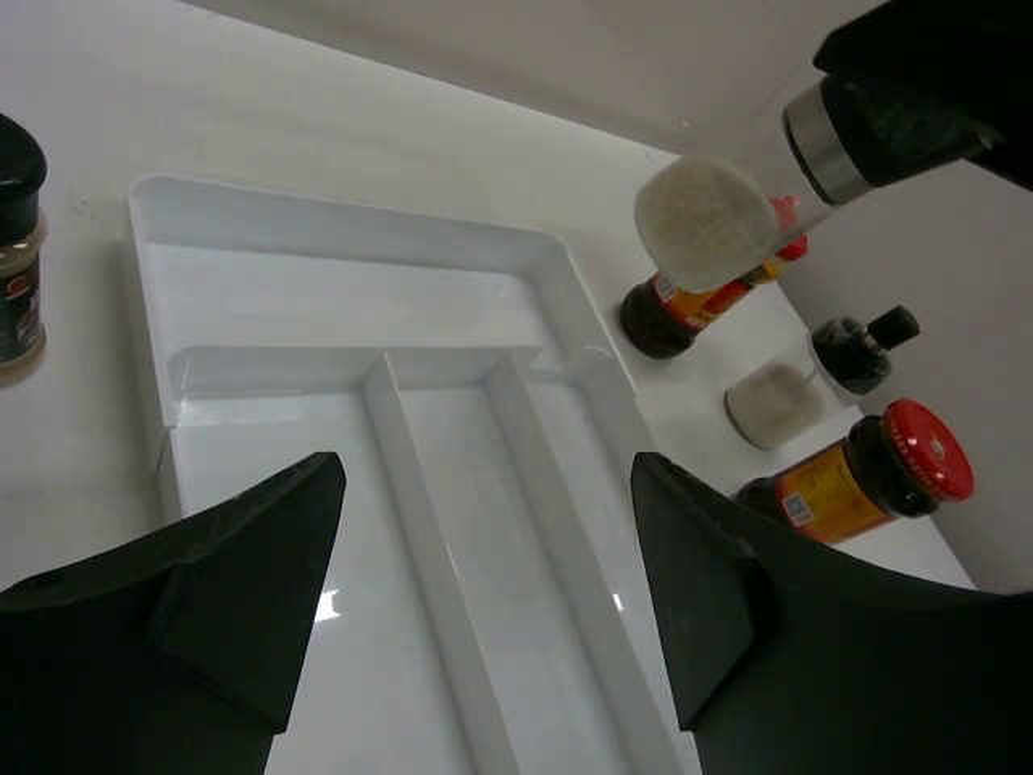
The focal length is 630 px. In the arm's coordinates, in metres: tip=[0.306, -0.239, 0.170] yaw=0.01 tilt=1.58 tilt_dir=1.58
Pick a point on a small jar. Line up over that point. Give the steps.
Small jar: at (29, 176)
Spot straight below the gripper: (295, 649)
Error right in the image ≈ -0.132 m
Error up in the image ≈ 0.091 m
Image right, in the arm's axes = (cos(yaw), sin(yaw)) = (cos(0.01), sin(0.01)) = (1.000, 0.010)
Image up, in the arm's axes = (-sin(yaw), cos(yaw)) = (-0.010, 1.000)
Move = error right × image right + error up × image up = -0.132 × (1.000, 0.010) + 0.091 × (-0.010, 1.000) = (-0.133, 0.090) m
Target = tip + move = (0.306, -0.239) + (-0.133, 0.090) = (0.173, -0.149) m
Length of the move = √((-0.133)² + 0.090²) = 0.161 m
Lined up before the move (within 0.02 m)? 0.161 ≥ 0.02, so no
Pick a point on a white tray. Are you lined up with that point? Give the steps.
White tray: at (436, 351)
Spot straight below the gripper: (295, 649)
Error right in the image ≈ 0.033 m
Error up in the image ≈ 0.150 m
Image right, in the arm's axes = (cos(yaw), sin(yaw)) = (cos(0.01), sin(0.01)) = (1.000, 0.010)
Image up, in the arm's axes = (-sin(yaw), cos(yaw)) = (-0.010, 1.000)
Move = error right × image right + error up × image up = 0.033 × (1.000, 0.010) + 0.150 × (-0.010, 1.000) = (0.032, 0.150) m
Target = tip + move = (0.306, -0.239) + (0.032, 0.150) = (0.338, -0.089) m
Length of the move = √(0.032² + 0.150²) = 0.153 m
Lined up (within 0.02 m)? 0.153 ≥ 0.02, so no
